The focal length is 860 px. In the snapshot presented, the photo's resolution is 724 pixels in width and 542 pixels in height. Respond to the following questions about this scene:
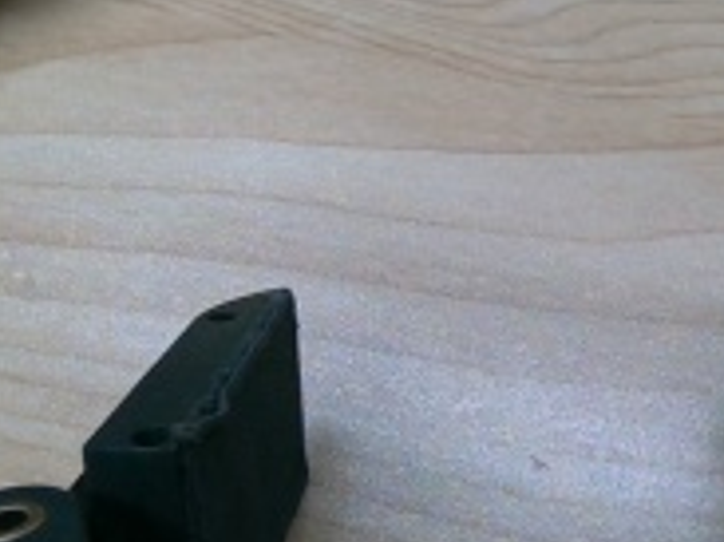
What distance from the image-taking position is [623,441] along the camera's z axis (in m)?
0.11

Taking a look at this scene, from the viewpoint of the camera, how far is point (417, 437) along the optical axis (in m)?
0.12

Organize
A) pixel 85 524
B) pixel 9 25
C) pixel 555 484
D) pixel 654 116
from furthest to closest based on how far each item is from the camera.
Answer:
pixel 9 25, pixel 654 116, pixel 555 484, pixel 85 524

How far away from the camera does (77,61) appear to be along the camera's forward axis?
16.3cm

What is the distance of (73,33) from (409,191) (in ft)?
0.24

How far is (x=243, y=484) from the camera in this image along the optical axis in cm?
7.8

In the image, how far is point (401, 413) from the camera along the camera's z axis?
11.8 centimetres

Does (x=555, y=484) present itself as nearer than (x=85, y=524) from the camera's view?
No

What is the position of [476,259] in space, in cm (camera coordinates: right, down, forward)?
(1.7, -0.2, 12.8)

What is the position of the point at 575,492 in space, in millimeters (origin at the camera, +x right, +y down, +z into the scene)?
(28, 29, 108)

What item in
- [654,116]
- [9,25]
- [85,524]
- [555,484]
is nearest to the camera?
[85,524]

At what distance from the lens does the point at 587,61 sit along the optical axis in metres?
0.15

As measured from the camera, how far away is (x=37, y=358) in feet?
0.43

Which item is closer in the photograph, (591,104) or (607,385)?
(607,385)

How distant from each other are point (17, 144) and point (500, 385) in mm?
92

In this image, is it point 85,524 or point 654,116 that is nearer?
point 85,524

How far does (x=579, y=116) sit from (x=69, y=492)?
0.10 meters

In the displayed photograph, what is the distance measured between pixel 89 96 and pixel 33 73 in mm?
13

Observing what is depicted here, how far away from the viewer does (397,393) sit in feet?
0.39

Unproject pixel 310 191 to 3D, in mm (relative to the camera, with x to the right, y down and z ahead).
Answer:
(-8, -12, 139)

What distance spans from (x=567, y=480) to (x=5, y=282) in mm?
90

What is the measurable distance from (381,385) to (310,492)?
1.7cm

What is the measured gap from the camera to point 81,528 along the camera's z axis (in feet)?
0.21
